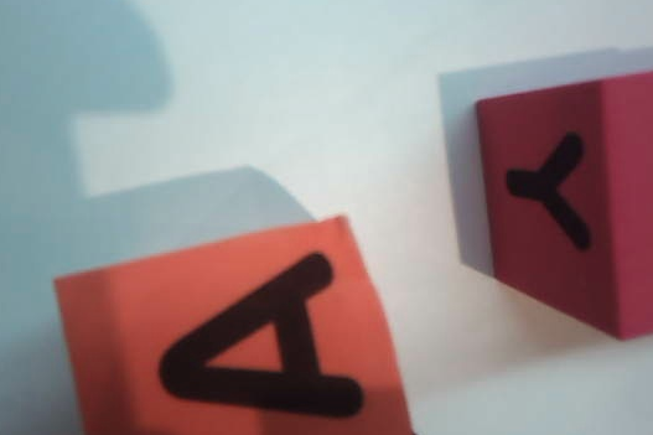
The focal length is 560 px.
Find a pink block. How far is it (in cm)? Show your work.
Position in the image: (600, 205)
Opposite edges: (588, 82), (617, 337)
Span in the image = √((617 − 588)² + (337 − 82)²) = 257 px
True span ≈ 4.9 cm
Distance = focal length × true span / span in the image = 560 × 4.9 / 257 = 10.7 cm
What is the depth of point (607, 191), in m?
0.10
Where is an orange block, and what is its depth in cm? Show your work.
Position in the image: (237, 383)
Opposite edges: (84, 424), (395, 362)
Span in the image = √((395 − 84)² + (424 − 362)²) = 317 px
True span ≈ 4.8 cm
Distance = focal length × true span / span in the image = 560 × 4.8 / 317 = 8.5 cm
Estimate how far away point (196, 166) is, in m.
0.14
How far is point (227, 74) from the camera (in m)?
0.14
